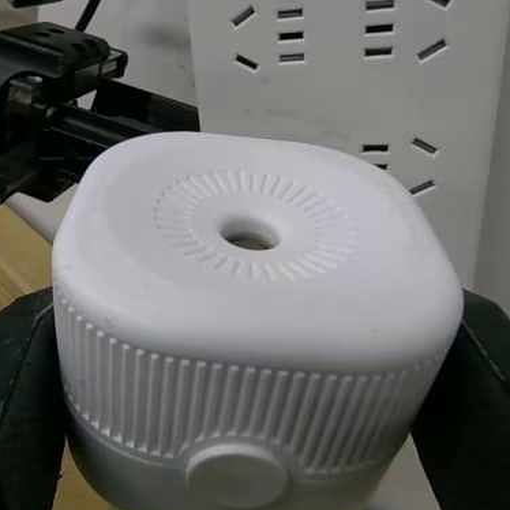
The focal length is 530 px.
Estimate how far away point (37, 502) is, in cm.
7.0
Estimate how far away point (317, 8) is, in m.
0.137
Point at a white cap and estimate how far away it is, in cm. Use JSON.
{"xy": [258, 297], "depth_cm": 6.4}
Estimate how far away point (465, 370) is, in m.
0.074
